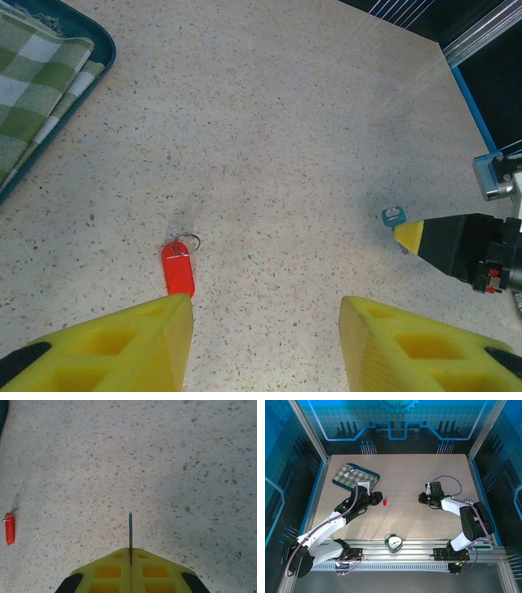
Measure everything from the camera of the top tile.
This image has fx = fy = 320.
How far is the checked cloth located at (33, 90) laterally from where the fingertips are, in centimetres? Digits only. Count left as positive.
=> +18.2
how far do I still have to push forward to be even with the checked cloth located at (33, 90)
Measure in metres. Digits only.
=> 0.184
